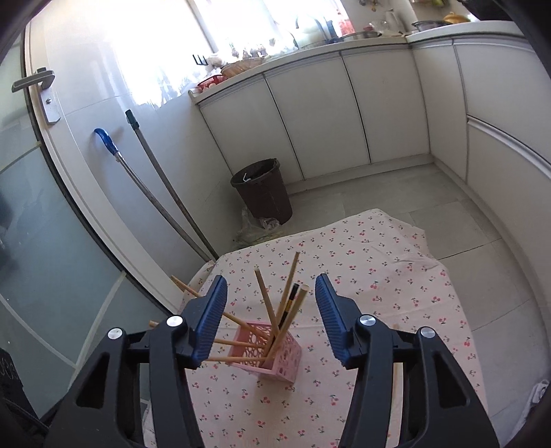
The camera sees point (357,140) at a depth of forty inches.
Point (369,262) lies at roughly sixteen inches from the camera.
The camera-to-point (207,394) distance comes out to twelve inches.
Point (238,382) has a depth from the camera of twelve inches.
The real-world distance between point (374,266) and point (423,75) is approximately forty-one inches.
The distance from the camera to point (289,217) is forty-five inches.
